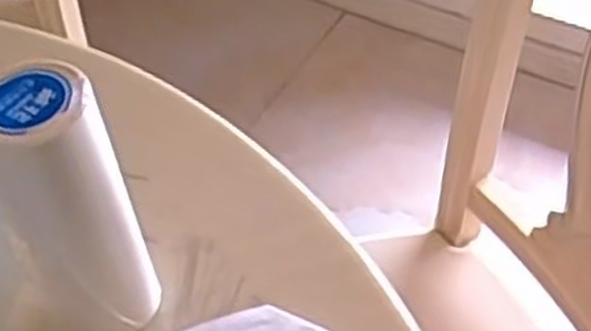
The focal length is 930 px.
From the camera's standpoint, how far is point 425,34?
168.0 cm

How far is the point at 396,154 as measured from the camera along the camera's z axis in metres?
1.579

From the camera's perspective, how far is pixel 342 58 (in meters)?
1.665

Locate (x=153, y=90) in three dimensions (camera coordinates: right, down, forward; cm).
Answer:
(-11.6, -6.2, 76.8)

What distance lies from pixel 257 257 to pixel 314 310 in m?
0.062

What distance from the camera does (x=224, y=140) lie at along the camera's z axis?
0.745 m

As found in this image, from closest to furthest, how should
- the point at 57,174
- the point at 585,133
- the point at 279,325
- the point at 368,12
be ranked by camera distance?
the point at 57,174 → the point at 279,325 → the point at 585,133 → the point at 368,12

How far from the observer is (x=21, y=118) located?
0.500 meters

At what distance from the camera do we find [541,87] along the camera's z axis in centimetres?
160.4

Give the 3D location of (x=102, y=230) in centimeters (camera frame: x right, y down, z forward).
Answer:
(-11.8, 4.0, 57.3)

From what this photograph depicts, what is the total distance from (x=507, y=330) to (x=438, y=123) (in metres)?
0.685

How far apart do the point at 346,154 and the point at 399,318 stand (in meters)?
0.972

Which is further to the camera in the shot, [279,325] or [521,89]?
[521,89]

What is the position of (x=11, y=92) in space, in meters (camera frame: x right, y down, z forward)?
(-0.154, -0.039, 0.512)

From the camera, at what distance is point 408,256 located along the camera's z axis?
1002 mm

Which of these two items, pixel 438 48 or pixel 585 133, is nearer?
pixel 585 133

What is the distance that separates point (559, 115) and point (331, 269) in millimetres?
1080

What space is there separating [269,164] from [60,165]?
23.5 cm

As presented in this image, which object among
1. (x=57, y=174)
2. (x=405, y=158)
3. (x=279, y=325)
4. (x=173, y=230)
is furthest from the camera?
(x=405, y=158)

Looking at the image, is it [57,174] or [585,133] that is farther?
[585,133]

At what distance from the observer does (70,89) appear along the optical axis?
516mm

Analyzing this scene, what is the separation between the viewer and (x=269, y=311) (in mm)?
617

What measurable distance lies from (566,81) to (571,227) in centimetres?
77.2
